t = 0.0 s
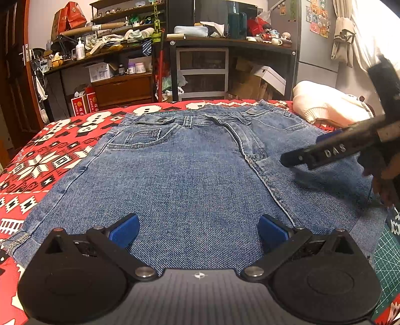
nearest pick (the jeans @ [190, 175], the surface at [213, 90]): the jeans @ [190, 175]
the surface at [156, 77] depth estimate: 49 inches
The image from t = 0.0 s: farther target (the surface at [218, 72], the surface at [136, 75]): the surface at [218, 72]
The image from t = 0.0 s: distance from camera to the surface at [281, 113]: 14 inches
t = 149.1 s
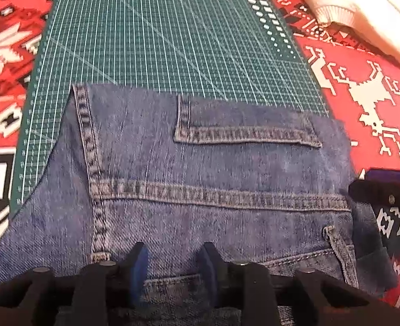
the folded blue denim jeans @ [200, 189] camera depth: 8 inches
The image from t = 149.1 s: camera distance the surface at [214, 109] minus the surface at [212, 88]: -2 inches
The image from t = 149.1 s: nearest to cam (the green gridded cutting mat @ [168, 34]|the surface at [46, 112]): the surface at [46, 112]
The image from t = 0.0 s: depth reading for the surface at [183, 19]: 38 inches
